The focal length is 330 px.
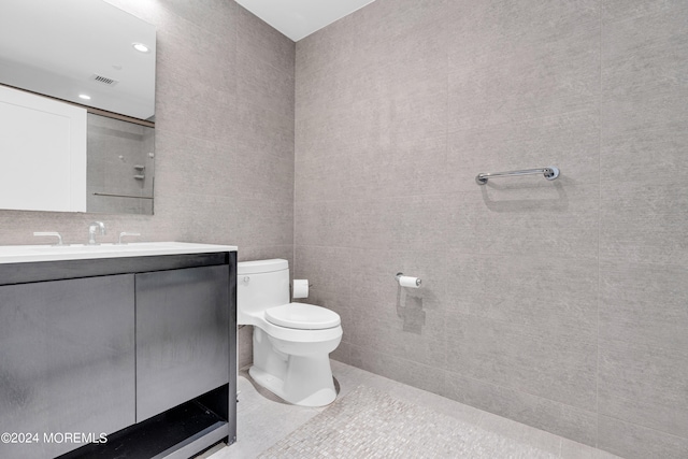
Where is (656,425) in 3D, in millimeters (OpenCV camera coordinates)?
(1246, 780, 1314)

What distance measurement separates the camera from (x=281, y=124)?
8.00 feet

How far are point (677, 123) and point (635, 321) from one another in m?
0.80

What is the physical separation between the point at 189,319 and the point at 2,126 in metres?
1.07

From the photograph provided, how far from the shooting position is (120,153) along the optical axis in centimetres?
163

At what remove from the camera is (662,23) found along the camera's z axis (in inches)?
51.1

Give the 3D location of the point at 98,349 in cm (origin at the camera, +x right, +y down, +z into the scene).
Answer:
(-82, 40, 110)

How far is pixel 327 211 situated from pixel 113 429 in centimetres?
161

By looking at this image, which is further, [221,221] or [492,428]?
[221,221]

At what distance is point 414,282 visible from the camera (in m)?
1.86

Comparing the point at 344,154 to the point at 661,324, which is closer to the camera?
the point at 661,324

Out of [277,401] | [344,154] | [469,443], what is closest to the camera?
[469,443]

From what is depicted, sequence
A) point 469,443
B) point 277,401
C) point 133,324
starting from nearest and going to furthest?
point 133,324, point 469,443, point 277,401

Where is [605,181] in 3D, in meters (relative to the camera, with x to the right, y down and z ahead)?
(1.11, -0.21, 1.40)

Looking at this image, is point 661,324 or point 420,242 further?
point 420,242

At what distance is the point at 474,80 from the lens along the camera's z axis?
1.73 meters

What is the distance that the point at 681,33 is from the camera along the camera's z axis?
127 cm

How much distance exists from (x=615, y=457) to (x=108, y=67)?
289 cm

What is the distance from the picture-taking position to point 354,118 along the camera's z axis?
7.27ft

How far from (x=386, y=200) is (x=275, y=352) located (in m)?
1.14

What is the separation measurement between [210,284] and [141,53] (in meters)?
1.25

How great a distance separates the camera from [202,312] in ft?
4.58

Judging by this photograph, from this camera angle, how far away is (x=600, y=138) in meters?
1.41
